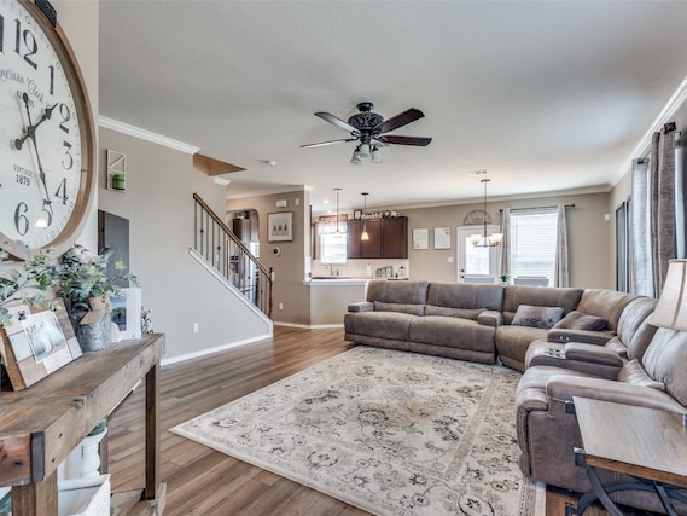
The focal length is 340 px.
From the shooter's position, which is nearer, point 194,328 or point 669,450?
point 669,450

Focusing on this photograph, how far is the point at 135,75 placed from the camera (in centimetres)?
264

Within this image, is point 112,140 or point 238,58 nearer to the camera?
point 238,58

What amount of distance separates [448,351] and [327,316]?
266 centimetres

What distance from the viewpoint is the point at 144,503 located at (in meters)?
1.32

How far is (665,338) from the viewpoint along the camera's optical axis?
6.74ft

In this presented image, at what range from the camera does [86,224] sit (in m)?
1.30

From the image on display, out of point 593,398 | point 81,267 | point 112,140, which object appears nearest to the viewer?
point 81,267

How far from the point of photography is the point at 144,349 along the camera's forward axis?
118 centimetres

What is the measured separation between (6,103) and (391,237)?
787 cm

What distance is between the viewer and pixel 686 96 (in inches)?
108

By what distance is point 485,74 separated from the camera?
2.57 meters

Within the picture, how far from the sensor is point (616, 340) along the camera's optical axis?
2.97 m

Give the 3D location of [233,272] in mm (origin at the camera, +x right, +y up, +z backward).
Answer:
(-2052, -273, -6434)

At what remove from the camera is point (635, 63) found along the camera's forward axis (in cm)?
244

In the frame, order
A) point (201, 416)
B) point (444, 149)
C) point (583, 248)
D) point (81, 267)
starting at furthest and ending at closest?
point (583, 248) > point (444, 149) > point (201, 416) > point (81, 267)

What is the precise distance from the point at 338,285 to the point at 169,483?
4808 mm

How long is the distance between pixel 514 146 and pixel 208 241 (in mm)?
4450

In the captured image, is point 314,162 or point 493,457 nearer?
point 493,457

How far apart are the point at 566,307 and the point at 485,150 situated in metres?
2.19

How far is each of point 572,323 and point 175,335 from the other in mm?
4500

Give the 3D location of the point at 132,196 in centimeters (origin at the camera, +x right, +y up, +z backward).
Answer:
(-232, 68, -379)

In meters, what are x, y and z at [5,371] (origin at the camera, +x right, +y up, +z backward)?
(-0.78, -0.26, -0.79)
